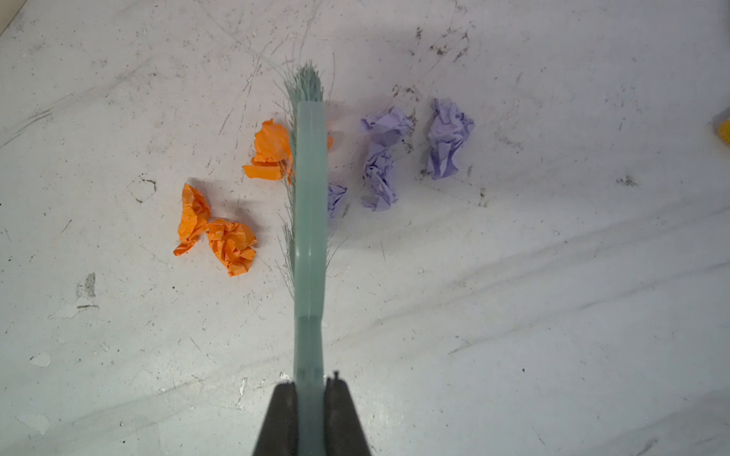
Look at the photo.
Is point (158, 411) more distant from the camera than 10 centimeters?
yes
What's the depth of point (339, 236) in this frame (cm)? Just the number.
26.5
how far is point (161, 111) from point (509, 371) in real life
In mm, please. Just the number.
322
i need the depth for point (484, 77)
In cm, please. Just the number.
27.1
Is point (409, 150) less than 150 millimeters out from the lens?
no
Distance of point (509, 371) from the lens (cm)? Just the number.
27.2
